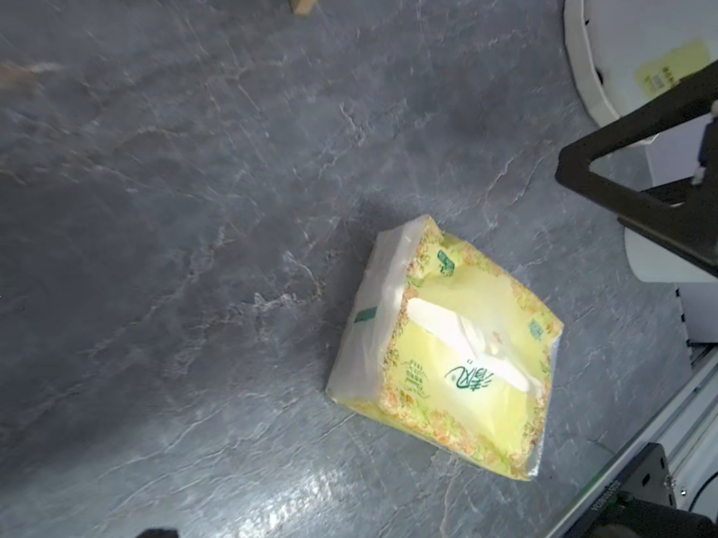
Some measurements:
<question>Give me the depth of the loose pack at <449, 353>.</question>
<answer>Estimated at 207 millimetres.</answer>
<question>What distance is the point at <678, 239> from the camera at?</question>
<answer>149 millimetres from the camera.</answer>
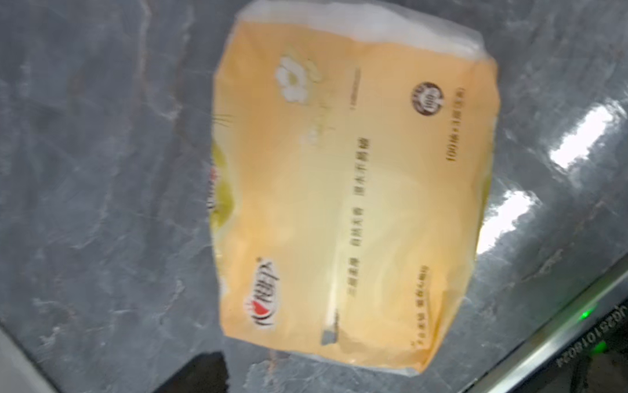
<question>Give me the depth of the point at <73, 147>.</question>
<answer>Estimated at 240 millimetres.</answer>
<question>What distance is the pack at <356, 180> from the camera at?</question>
<answer>145 millimetres from the camera.</answer>
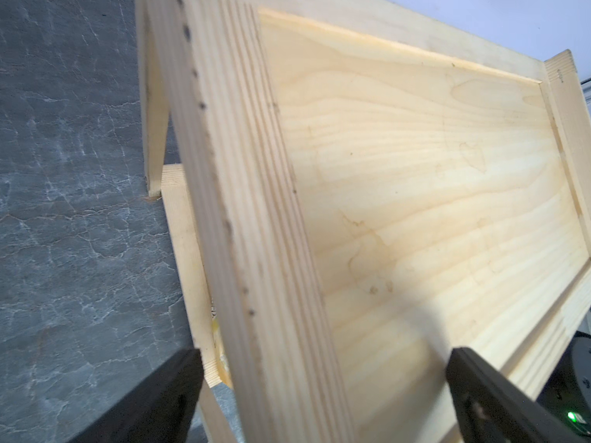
<question>Give me the depth of the top tray at <427, 186>.</question>
<answer>Estimated at 104 millimetres.</answer>
<question>What distance is the point at <372, 51> from the camera at?</question>
<answer>99 millimetres from the camera.</answer>
